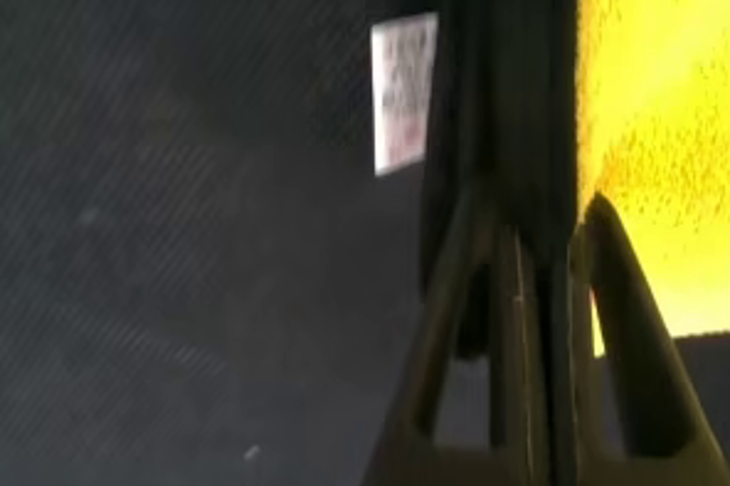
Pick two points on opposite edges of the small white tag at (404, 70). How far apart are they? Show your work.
Actual span ≈ 2.8 cm
Opposite edges: (404, 18), (404, 166)
Apparent span = 166 - 18 = 148 px
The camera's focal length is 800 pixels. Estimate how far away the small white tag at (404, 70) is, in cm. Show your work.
Distance from the camera = focal length * actual span / apparent span = 800 * 2.8 / 148 = 15.1 cm
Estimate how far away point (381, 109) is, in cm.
14.9
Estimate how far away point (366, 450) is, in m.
0.19
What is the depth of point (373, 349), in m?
0.18
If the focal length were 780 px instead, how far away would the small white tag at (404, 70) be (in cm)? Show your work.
Distance from the camera = focal length * actual span / apparent span = 780 * 2.8 / 148 = 14.8 cm
